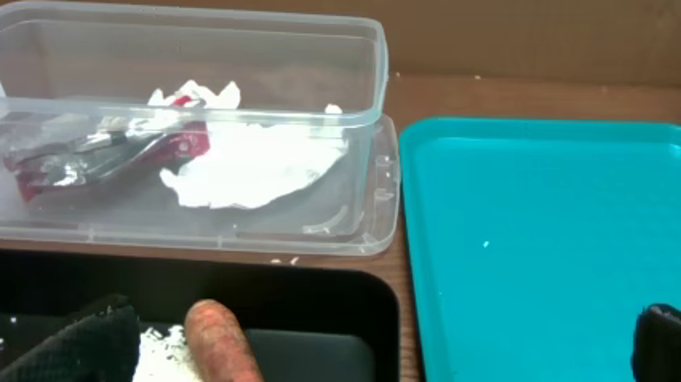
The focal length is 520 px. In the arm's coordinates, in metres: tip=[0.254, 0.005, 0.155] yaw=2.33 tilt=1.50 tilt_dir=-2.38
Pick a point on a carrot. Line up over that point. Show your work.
Carrot: pixel (230, 363)
Going straight down, the gripper lands: below the image
Gap right in the image ≈ -0.064 m
Gap up in the image ≈ 0.092 m
Image right, in the arm's axes = (cos(yaw), sin(yaw)) = (cos(2.33), sin(2.33)) = (-0.688, 0.725)
Image up, in the arm's axes = (-sin(yaw), cos(yaw)) = (-0.725, -0.688)
Move = gap right · image right + gap up · image up = -0.064 · (-0.688, 0.725) + 0.092 · (-0.725, -0.688) = (-0.023, -0.110) m
New position = tip + move = (0.254, 0.005) + (-0.023, -0.110) = (0.231, -0.105) m
Distance to move = √((-0.023)² + (-0.110)²) = 0.112 m
Lined up before the move (within 0.02 m)? 0.112 ≥ 0.02, so no
